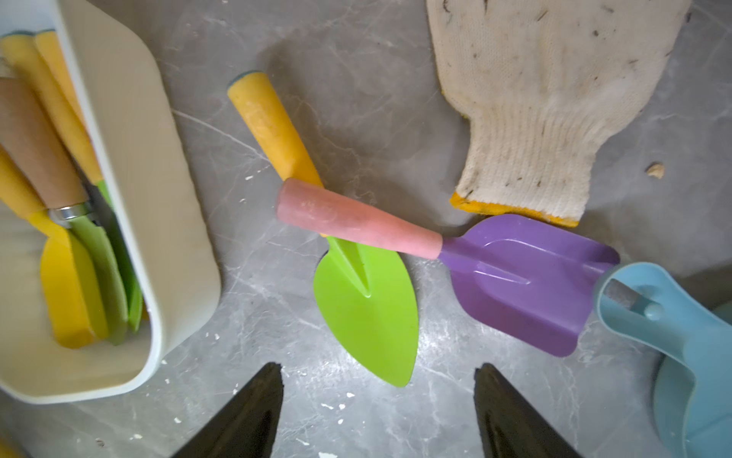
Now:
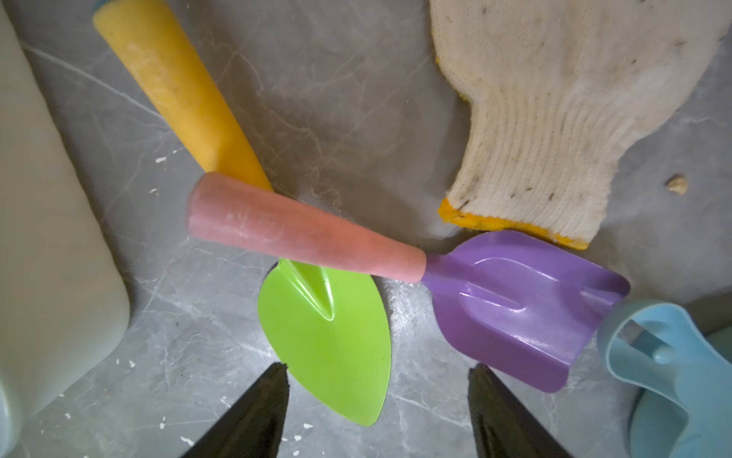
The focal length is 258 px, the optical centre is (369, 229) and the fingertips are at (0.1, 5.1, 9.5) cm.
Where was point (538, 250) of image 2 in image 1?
[536, 230]
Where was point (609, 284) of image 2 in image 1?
[600, 255]
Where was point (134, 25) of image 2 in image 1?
[250, 90]
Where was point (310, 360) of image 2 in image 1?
[355, 331]
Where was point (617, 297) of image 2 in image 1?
[609, 266]
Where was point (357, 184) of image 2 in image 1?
[387, 186]
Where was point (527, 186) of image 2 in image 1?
[517, 176]
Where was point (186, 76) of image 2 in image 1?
[277, 118]
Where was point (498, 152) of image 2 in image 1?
[492, 153]
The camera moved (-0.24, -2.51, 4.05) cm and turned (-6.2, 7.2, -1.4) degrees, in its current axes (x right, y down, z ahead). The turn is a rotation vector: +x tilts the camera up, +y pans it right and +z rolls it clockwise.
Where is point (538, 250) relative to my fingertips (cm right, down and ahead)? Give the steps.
Same point in image 1: (536, 230)
Lens distortion: small
With the camera's turn undone = (536, 230) rotated by (6.2, -7.2, 1.4) degrees = (494, 206)
Parallax in x = 494 - 538 = -44 px
Pixels from centre = 494 - 369 = 125 px
Depth = (focal length · move right - pixels from centre · move ahead) / parallax = (258 · (-0.24) - 125 · 4.05) / (-44) = (-61.92 - 506.25) / (-44) = -568.17 / (-44) = 12.9 cm
Right of the camera = (x - centre x) · depth / focal length = (538 - 369) · 12.9 / 258 = 8.4 cm
Down from the camera = (y - centre y) · depth / focal length = (250 - 229) · 12.9 / 258 = 1.1 cm
Offset = (right, down, depth) - fingertips = (8.4, 1.1, 12.9) - (0.1, 5.1, 9.5) = (8.3, -4.0, 3.4) cm
Between the fingers? no
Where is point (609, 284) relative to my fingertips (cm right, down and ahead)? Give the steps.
Same point in image 1: (600, 255)
Lens distortion: small
With the camera's turn undone = (600, 255) rotated by (6.2, -7.2, 1.4) degrees = (546, 231)
Parallax in x = 546 - 609 = -63 px
Pixels from centre = 546 - 369 = 177 px
Depth = (focal length · move right - pixels from centre · move ahead) / parallax = (258 · (-0.24) - 177 · 4.05) / (-63) = (-61.92 - 716.85) / (-63) = -778.77 / (-63) = 12.4 cm
Right of the camera ≈ 11.6 cm
Down from the camera ≈ 2.4 cm
Offset = (right, down, depth) - fingertips = (11.6, 2.4, 12.4) - (0.1, 5.1, 9.5) = (11.5, -2.7, 2.9) cm
Between the fingers? no
